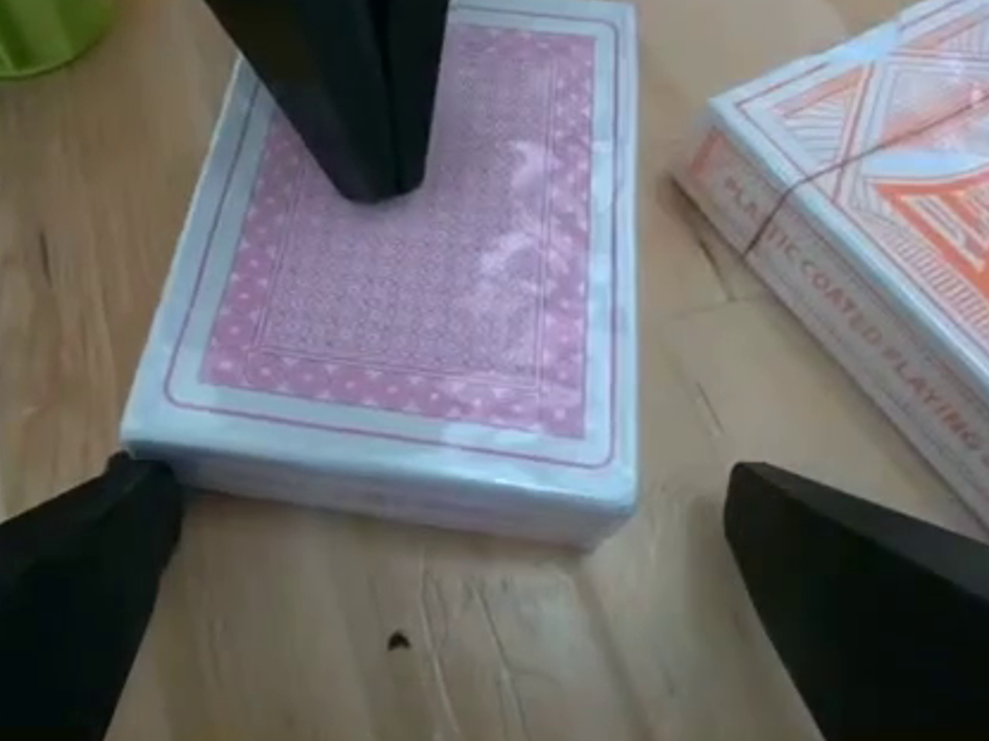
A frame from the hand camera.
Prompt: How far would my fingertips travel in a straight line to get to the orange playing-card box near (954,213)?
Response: The fingertips are 8.5 cm from the orange playing-card box near (954,213).

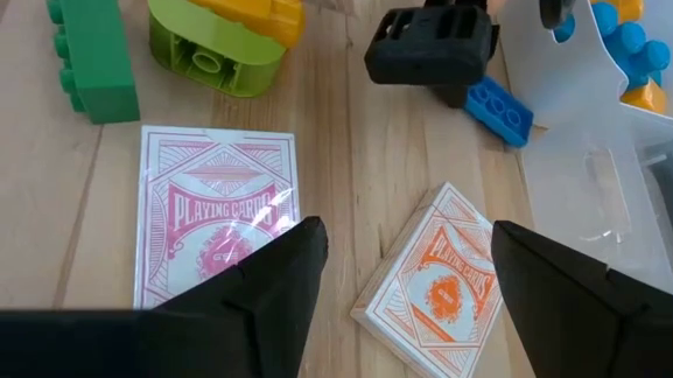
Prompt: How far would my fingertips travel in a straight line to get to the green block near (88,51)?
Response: The fingertips are 14.2 cm from the green block near (88,51).

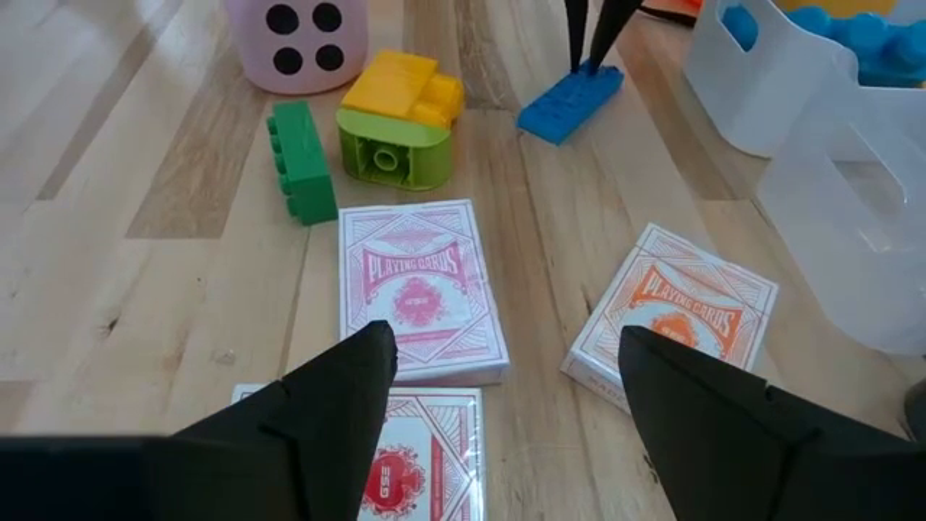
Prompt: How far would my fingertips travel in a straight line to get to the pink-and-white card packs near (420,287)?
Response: The fingertips are 10.0 cm from the pink-and-white card packs near (420,287).

